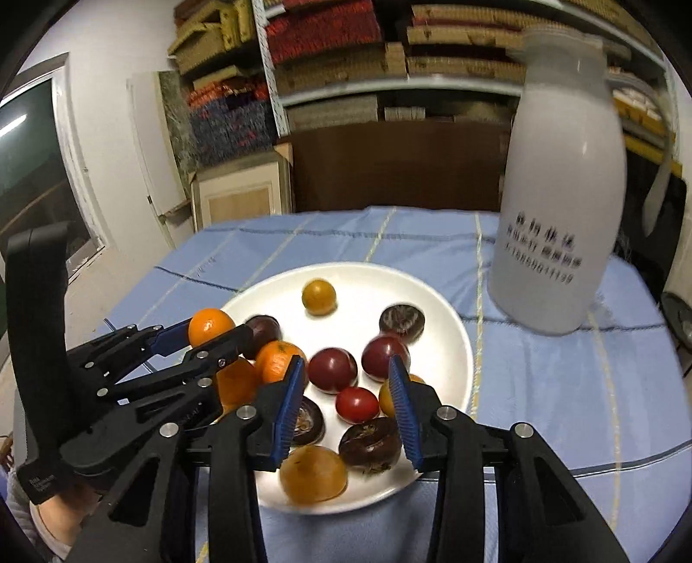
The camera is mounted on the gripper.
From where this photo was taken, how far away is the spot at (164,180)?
Close to 1070 millimetres.
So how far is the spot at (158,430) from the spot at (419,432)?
The distance is about 83 millimetres.
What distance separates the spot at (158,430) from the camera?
Approximately 61 millimetres.
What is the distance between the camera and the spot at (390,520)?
132 millimetres, roughly.
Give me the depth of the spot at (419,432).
Looks like 72 millimetres.
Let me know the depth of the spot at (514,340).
It's roughly 229 millimetres from the lens.
